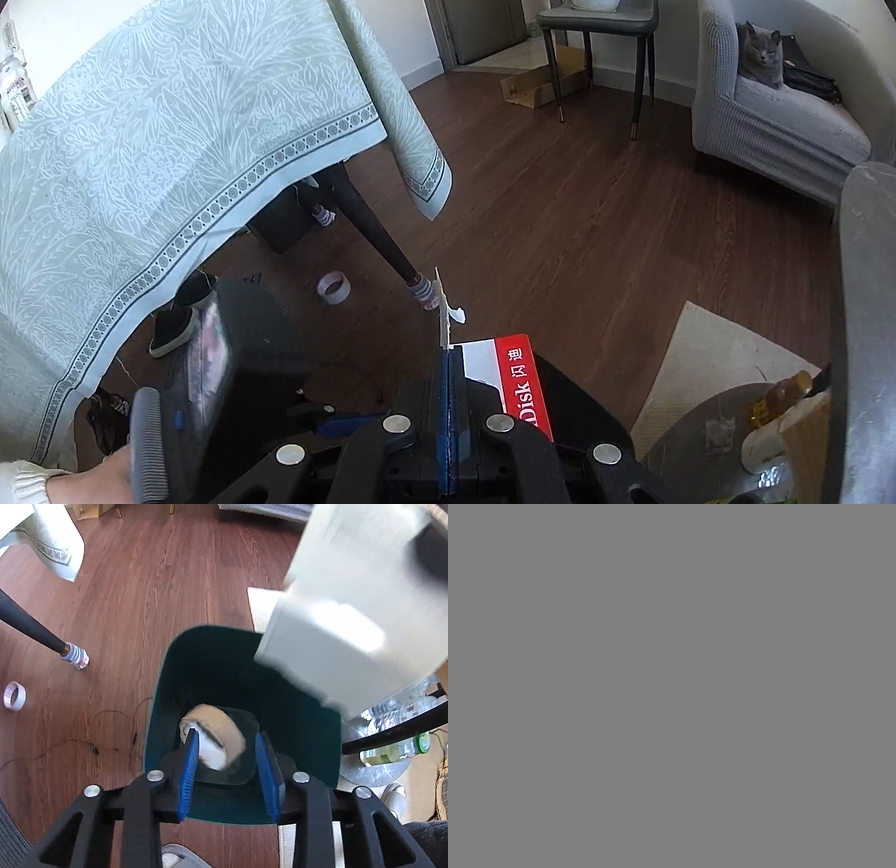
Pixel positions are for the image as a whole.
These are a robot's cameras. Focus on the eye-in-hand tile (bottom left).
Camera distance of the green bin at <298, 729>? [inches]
13.2 in.
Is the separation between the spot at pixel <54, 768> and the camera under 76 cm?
Yes.
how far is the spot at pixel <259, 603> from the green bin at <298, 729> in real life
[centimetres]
47.3 cm.
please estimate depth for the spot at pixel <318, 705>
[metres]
0.290 m.
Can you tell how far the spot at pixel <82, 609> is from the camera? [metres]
0.559 m.
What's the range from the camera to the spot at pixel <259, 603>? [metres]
0.659 m.
